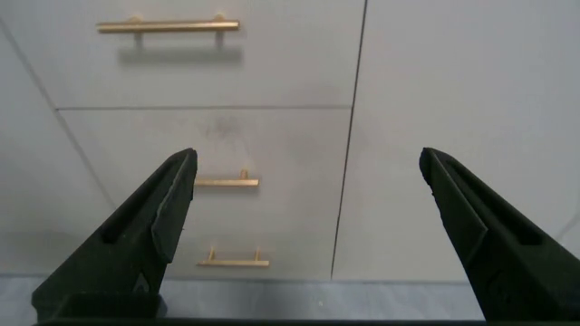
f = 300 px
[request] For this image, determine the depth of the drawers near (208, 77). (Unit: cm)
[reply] 36.8 cm
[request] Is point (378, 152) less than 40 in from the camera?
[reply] Yes
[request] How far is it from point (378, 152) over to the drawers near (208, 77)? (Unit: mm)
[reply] 266 mm
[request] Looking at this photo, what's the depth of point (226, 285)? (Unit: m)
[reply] 0.764 m
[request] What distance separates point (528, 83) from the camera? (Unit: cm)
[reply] 37.6 cm
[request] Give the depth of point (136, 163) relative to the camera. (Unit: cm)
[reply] 46.6 cm
